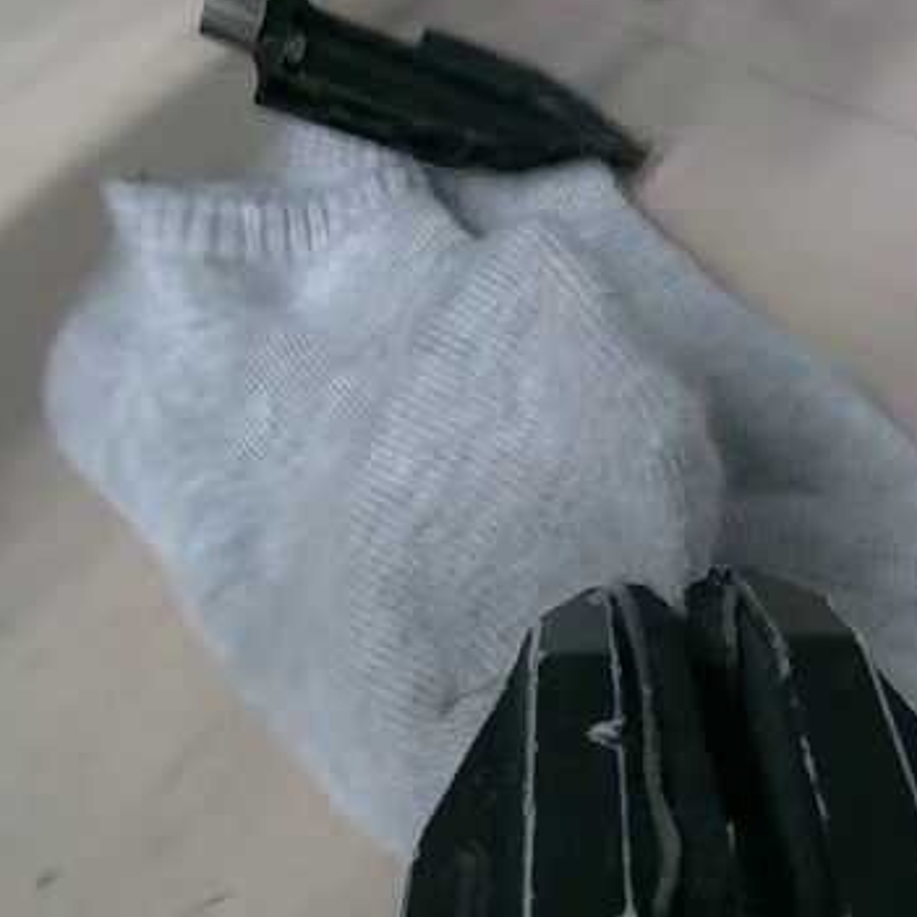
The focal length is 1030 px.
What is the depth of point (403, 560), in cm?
13.7
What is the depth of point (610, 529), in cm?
12.2
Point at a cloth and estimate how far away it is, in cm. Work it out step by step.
Location: (398, 408)
Edges: (150, 543), (826, 360)
Size in the image = √((826 - 150)² + (543 - 360)²) = 700 px
True size ≈ 11.3 cm
Distance = focal length × true size / size in the image = 1030 × 11.3 / 700 = 16.6 cm
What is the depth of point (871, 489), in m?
0.141
